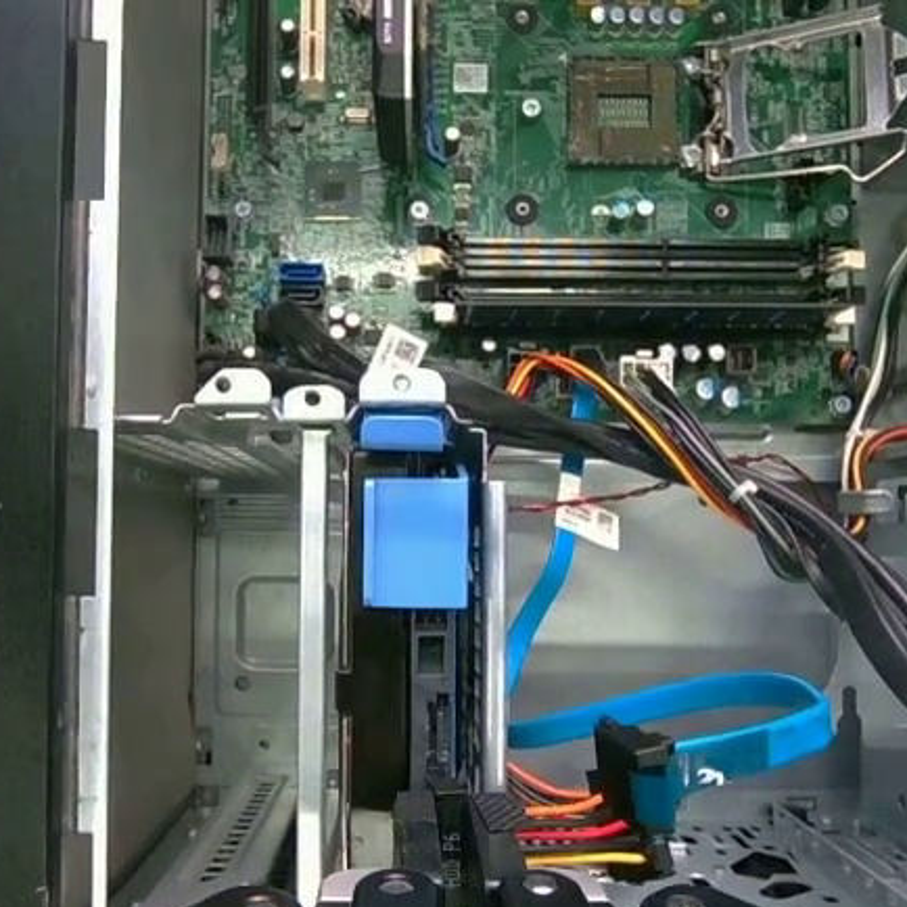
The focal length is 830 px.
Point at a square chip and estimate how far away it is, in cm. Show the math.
Location: (621, 103)
Edge pixels: (569, 111), (676, 111)
Size in the image = 676 - 569 = 107 px
True size: about 4.0 cm
Distance = focal length * true size / size in the image = 830 * 4.0 / 107 = 31.0 cm
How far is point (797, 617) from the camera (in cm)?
32.3
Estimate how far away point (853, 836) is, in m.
0.298
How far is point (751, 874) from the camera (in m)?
0.264
